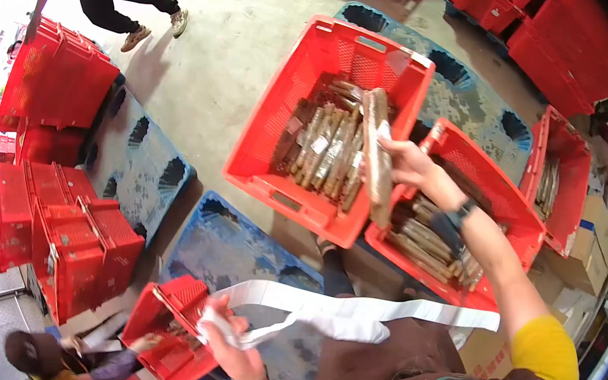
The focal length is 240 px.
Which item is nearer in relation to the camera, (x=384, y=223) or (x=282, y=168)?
(x=384, y=223)

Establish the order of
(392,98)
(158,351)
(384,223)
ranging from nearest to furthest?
(384,223), (392,98), (158,351)

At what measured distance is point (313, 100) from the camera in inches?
35.04

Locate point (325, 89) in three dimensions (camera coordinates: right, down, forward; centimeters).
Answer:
(9.2, -41.6, 91.6)

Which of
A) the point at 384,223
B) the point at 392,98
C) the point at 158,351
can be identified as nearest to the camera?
the point at 384,223

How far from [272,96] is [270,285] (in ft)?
1.771

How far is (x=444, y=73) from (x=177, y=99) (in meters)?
1.486

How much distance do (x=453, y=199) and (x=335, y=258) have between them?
25.11 inches

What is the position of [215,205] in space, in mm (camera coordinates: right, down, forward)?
(-427, 74, 1077)

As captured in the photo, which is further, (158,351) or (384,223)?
(158,351)

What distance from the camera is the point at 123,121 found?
3.674ft

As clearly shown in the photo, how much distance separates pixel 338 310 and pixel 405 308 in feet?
0.676

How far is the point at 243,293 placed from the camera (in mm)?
400

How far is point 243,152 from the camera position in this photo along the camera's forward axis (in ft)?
2.272

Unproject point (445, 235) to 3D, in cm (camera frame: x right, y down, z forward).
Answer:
(24.0, 7.5, 33.9)

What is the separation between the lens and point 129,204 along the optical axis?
112.8cm

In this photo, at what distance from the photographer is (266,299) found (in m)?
0.432

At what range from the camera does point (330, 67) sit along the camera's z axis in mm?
886

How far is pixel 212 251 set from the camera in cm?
103.3

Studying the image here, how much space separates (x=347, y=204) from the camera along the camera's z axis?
0.897m

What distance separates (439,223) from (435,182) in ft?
0.237

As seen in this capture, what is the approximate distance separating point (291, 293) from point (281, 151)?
56.1 centimetres
